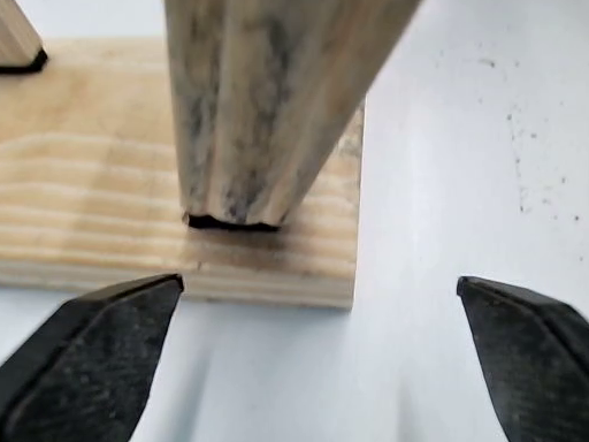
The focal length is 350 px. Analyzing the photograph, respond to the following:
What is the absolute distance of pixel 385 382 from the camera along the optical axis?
0.123m

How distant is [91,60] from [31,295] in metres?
0.125

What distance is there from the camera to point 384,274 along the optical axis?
0.146 metres

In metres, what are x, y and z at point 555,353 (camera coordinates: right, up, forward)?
(0.045, -0.023, 0.057)

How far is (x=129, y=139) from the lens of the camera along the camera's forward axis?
0.538 ft

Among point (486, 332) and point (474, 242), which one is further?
point (474, 242)

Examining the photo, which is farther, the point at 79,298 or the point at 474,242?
the point at 474,242

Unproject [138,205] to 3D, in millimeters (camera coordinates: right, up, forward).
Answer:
(-63, 6, 145)

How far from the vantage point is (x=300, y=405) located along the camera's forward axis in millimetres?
122

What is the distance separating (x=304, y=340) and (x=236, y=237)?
0.159 feet

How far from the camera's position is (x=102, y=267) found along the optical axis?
133mm

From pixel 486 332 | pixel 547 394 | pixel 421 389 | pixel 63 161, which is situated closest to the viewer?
pixel 547 394

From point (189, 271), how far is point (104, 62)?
135mm

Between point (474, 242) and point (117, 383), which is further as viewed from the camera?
point (474, 242)

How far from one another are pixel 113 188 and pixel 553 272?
0.612ft

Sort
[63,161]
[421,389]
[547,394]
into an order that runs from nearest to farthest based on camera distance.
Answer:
1. [547,394]
2. [421,389]
3. [63,161]

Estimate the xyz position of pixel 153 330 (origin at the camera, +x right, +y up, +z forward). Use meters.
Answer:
(-0.034, -0.026, 0.083)

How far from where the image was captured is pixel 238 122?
8.2 centimetres

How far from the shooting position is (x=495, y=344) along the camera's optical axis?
0.075 m

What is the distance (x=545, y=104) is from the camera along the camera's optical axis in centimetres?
18.9

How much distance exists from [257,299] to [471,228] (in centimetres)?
10.0

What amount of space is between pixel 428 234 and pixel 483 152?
0.058 metres

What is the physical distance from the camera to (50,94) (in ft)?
0.606
